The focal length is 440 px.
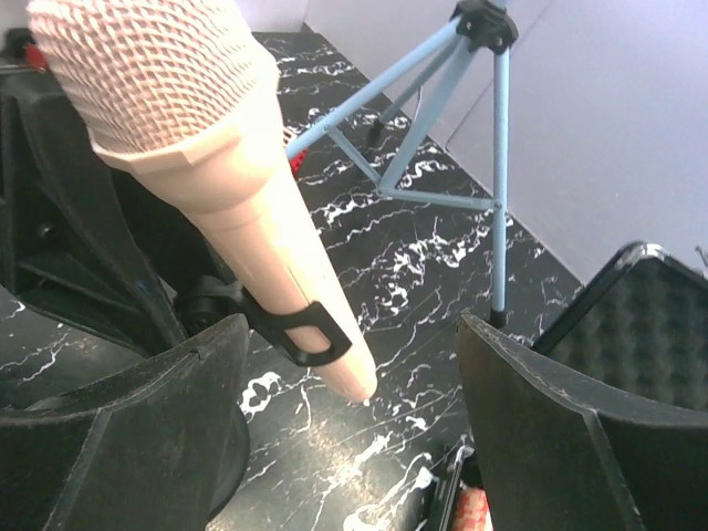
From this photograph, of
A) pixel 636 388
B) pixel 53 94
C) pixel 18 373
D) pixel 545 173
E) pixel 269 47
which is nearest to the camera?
pixel 53 94

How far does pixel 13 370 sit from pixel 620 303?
437mm

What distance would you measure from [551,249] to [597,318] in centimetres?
39.7

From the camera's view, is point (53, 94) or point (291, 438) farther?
point (291, 438)

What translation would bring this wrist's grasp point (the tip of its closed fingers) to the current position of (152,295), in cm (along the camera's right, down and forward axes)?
(-7.5, -1.0, 1.5)

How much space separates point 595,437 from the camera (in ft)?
0.210

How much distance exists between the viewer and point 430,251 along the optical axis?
0.568m

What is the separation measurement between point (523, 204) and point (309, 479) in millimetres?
547

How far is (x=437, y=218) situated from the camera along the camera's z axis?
0.620 metres

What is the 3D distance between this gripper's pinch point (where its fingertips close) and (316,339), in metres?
0.035

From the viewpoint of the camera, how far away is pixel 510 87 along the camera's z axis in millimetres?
651

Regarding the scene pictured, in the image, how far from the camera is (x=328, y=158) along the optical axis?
60.3 centimetres

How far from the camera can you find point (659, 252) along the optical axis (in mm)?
296

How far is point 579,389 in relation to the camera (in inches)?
3.25

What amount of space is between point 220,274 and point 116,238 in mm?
44

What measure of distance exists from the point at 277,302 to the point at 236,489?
21.5 cm

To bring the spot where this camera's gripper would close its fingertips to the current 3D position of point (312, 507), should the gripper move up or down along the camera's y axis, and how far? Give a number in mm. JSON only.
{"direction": "down", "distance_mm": 158}

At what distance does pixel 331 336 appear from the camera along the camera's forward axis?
181mm

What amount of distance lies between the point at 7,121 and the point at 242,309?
95mm

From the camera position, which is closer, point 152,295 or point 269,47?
point 152,295

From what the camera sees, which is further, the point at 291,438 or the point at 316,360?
the point at 291,438

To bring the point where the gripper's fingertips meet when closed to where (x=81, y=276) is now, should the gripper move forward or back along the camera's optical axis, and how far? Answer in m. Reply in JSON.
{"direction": "forward", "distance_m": 0.019}

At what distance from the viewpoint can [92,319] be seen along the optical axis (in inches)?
7.07

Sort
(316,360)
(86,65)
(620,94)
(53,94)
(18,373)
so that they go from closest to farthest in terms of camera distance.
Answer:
1. (86,65)
2. (53,94)
3. (316,360)
4. (18,373)
5. (620,94)

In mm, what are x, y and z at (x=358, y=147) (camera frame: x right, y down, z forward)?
(7, -184, 652)

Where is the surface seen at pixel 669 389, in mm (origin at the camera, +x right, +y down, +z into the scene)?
(247, 94, 336)

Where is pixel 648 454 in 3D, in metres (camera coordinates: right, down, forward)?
(0.036, 0.023, 0.053)
